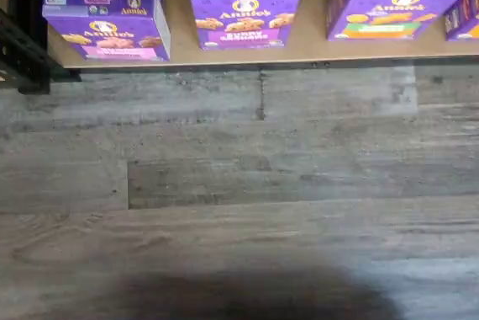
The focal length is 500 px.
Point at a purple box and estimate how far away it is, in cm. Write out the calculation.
Pixel: (244, 1)
Edge pixels: (192, 8), (299, 0)
Size in the image = √((299 - 192)² + (8 - 0)²) = 107 px
Physical size ≈ 13.8 cm
Depth = focal length · physical size / size in the image = 500 · 13.8 / 107 = 64.5 cm
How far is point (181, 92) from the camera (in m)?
0.890
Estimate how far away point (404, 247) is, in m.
0.838
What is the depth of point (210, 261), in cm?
84.5
